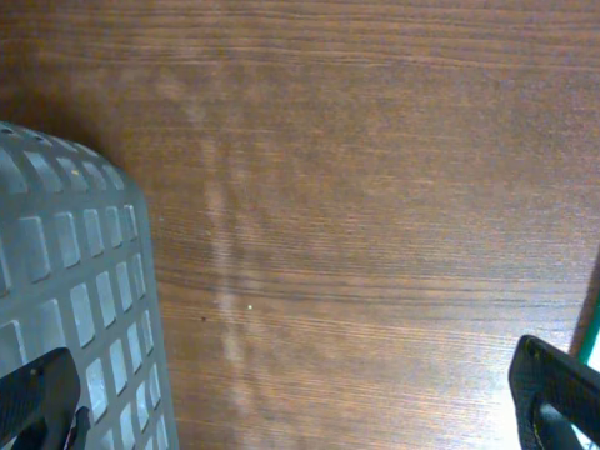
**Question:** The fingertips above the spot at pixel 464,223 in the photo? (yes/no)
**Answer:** No

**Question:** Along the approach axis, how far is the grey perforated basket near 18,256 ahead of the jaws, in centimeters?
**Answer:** Roughly 6.0 centimeters

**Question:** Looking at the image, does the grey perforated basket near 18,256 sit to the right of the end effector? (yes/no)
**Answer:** No

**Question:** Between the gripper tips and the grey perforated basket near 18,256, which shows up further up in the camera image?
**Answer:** The grey perforated basket near 18,256

